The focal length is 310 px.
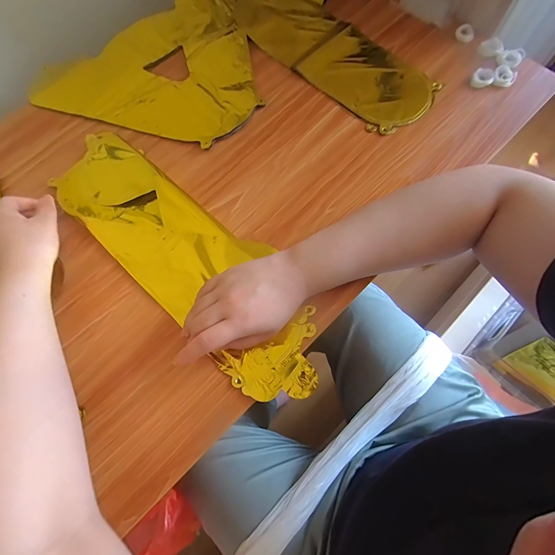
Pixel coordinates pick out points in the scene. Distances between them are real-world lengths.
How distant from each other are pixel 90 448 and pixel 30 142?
17.00 inches

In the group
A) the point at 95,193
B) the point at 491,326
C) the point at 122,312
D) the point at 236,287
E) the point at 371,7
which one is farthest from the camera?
the point at 491,326

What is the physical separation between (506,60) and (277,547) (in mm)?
752

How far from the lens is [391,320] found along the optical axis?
57.1cm

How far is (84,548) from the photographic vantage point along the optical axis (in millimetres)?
213

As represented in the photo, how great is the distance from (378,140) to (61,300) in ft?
1.51

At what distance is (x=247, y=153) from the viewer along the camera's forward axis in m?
0.43

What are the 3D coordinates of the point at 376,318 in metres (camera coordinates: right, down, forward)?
(0.182, 0.075, 0.570)

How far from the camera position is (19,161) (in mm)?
446

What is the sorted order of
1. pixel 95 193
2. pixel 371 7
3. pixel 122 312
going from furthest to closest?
pixel 371 7
pixel 95 193
pixel 122 312

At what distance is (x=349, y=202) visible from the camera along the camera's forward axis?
1.331 ft

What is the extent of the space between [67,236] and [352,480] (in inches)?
20.79

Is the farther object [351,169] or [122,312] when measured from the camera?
[351,169]

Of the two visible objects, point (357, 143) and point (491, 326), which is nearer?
point (357, 143)

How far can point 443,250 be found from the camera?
327 mm

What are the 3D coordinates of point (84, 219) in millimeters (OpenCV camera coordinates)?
(-251, -75, 405)

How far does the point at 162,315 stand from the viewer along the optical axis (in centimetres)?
36.8

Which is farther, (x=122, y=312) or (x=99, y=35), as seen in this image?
(x=99, y=35)

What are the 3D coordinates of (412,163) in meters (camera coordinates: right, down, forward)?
(0.178, -0.150, 0.411)

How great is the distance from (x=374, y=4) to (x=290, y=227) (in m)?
0.44

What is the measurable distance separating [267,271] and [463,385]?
0.40 meters

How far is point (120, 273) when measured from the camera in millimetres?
386

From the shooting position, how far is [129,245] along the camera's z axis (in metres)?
0.39
